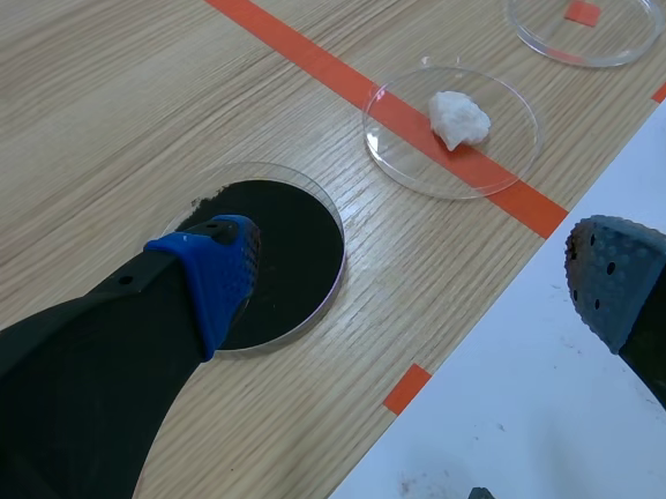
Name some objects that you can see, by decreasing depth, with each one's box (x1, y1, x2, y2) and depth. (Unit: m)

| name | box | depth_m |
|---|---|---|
| petri dish | [362, 64, 542, 200] | 0.230 |
| white rock | [428, 91, 492, 151] | 0.218 |
| petri dish | [152, 163, 345, 353] | 0.191 |

